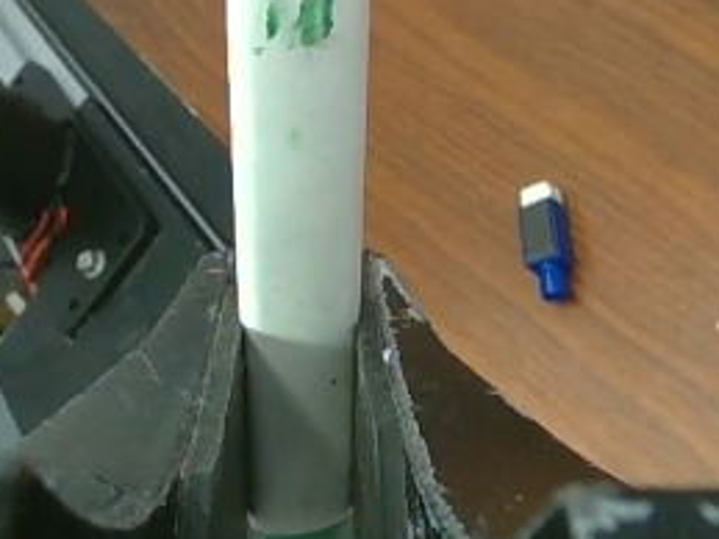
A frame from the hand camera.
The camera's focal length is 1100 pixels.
Of the spot at pixel [495, 301] and the spot at pixel [223, 382], which is a longer way from the camera? The spot at pixel [495, 301]
Which has the larger distance to the camera, the spot at pixel [320, 1] or the spot at pixel [204, 151]? The spot at pixel [204, 151]
As seen in the photo, which lies farther from the camera: the spot at pixel [206, 176] or the spot at pixel [392, 126]? The spot at pixel [206, 176]
I want to know how far the spot at pixel [298, 298] is from the camera. 11.2 centimetres
what is distance between the spot at pixel [206, 176] and the spot at pixel [298, 298] 40.1 centimetres
